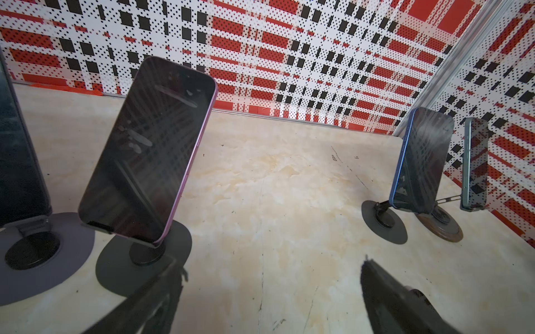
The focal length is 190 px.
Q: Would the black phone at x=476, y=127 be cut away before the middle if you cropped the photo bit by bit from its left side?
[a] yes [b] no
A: [b]
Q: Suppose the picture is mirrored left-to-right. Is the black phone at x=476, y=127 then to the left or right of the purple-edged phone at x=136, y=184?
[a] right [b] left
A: [b]
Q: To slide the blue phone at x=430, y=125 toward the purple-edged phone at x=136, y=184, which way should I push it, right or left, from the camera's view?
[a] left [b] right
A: [a]
